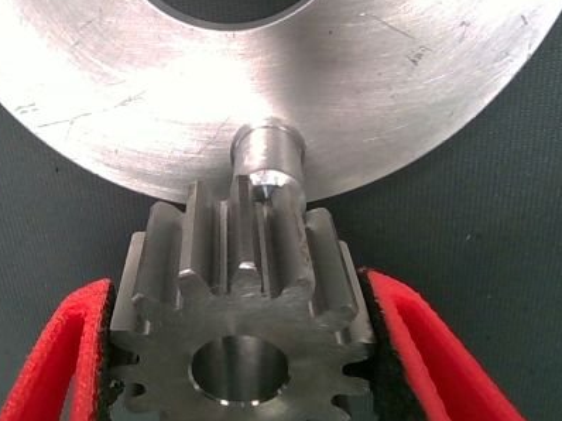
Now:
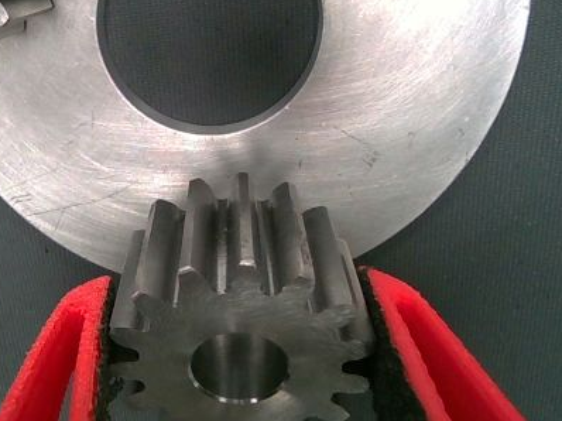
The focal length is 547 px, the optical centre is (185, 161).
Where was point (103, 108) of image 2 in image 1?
[112, 1]
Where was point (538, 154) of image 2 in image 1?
out of view
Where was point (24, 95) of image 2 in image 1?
out of view
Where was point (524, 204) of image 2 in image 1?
out of view
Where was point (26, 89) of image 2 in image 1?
out of view
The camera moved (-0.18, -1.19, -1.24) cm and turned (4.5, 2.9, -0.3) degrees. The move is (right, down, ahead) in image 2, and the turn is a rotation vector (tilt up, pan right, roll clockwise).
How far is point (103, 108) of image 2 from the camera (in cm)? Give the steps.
In image 1: (112, 1)
Lens distortion: small
With the camera's turn undone = (112, 1) rotated by (-4.5, -2.9, 0.3) degrees = (86, 45)
Parallax in y = 45 - 108 = -63 px
Pixels from centre = 45 - 161 = -116 px
Depth = (focal length × move down - pixels from centre × move ahead) / parallax = (547 × (-1.19) - (-116) × (-1.24)) / (-63) = (-650.93 - 143.84) / (-63) = -794.77 / (-63) = 12.6 cm
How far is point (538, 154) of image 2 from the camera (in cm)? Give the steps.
In image 1: out of view, so can't triangulate
Depth ≈ 13.0 cm
